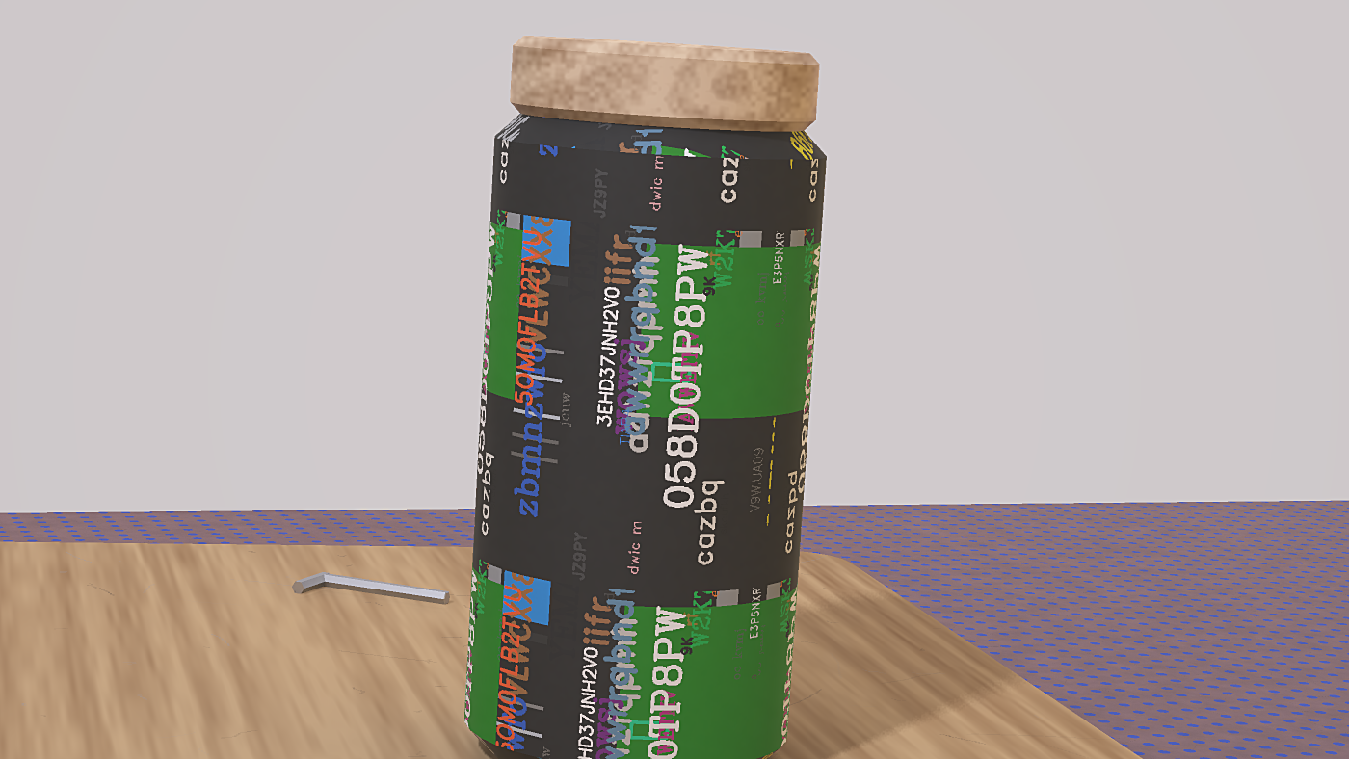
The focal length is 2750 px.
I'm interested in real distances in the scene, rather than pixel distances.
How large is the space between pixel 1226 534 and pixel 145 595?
16.111ft

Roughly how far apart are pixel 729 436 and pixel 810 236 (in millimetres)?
43

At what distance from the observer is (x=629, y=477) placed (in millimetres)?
518

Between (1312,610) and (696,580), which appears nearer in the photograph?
(696,580)

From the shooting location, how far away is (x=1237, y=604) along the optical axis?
15.569 feet

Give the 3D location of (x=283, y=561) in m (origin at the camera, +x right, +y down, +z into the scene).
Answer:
(-0.103, 0.048, 0.727)

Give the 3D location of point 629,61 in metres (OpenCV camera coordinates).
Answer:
(-0.008, -0.059, 0.511)

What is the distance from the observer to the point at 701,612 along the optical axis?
1.721 feet

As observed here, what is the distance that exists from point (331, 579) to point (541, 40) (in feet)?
0.712

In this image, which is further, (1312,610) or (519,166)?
(1312,610)

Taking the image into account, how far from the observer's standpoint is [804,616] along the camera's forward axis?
0.698 metres

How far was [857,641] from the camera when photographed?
0.673 m

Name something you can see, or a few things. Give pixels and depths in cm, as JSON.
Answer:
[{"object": "jar", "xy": [645, 402], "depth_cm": 51.6}]

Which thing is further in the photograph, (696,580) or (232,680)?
(232,680)

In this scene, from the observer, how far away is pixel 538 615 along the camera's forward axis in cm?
52.7

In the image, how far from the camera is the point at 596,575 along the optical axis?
52.1 centimetres

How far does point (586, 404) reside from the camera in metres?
0.518

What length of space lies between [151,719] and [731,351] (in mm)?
147
